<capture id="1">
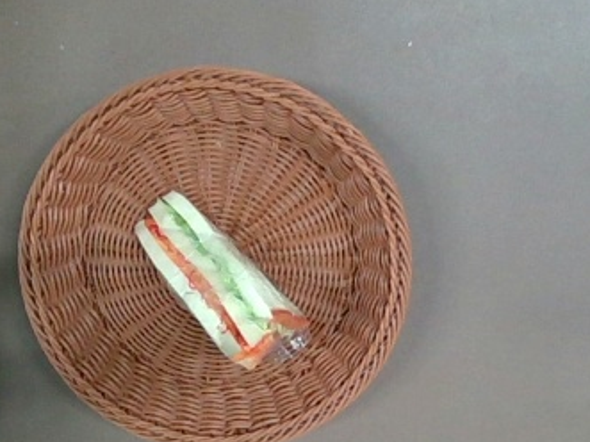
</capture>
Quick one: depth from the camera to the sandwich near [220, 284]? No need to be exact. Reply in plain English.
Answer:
Somewhere near 0.47 m.
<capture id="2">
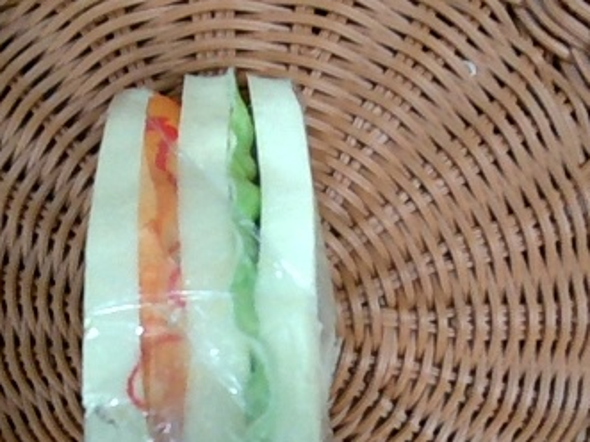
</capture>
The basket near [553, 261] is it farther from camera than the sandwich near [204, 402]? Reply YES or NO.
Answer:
YES.
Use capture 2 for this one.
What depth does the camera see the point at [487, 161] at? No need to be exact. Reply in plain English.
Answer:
0.19 m or so.
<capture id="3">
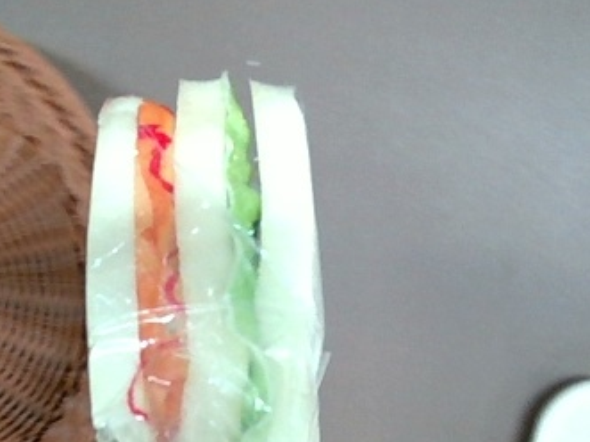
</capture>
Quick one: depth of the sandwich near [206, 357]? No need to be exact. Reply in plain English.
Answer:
0.13 m.
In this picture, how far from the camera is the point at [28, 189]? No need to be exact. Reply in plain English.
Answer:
Roughly 0.35 m.
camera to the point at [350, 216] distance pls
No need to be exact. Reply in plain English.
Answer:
It's about 0.37 m away.
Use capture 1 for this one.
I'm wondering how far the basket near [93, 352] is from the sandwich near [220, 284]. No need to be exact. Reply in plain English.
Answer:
The distance is about 0.15 m.
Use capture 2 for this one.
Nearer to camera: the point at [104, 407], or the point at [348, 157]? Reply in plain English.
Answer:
The point at [104, 407] is closer.
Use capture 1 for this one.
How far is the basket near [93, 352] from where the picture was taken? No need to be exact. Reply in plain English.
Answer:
Somewhere near 0.55 m.
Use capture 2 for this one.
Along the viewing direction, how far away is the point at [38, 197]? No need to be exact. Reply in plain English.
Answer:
0.19 m from the camera.
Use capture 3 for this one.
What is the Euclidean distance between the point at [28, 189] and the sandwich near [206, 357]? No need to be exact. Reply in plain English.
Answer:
About 0.25 m, straight-line.
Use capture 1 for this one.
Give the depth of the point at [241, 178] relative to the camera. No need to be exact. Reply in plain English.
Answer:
Roughly 0.54 m.
